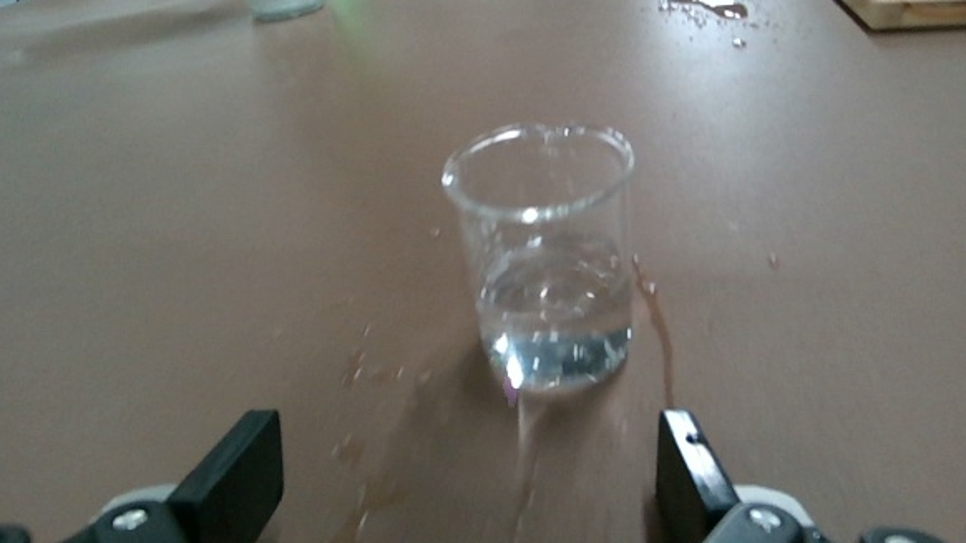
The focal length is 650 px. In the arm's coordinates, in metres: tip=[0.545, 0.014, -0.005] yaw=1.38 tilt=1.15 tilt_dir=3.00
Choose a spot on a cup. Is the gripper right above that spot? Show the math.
Cup: at (538, 191)
Going straight down, the gripper lands at: (479, 440)
Gap right in the image: about 0.022 m
Gap up in the image: about 0.060 m
Image right, in the arm's axes = (cos(yaw), sin(yaw)) = (cos(1.38), sin(1.38)) = (0.190, 0.982)
Image up, in the arm's axes = (-sin(yaw), cos(yaw)) = (-0.982, 0.190)
Move = gap right * image right + gap up * image up = 0.022 * (0.190, 0.982) + 0.060 * (-0.982, 0.190) = (-0.055, 0.033) m
Target = tip + move = (0.545, 0.014) + (-0.055, 0.033) = (0.490, 0.047) m
Distance to move = sqrt((-0.055)^2 + 0.033^2) = 0.064 m
Lined up (within 0.02 m)? 0.064 >= 0.02, so no
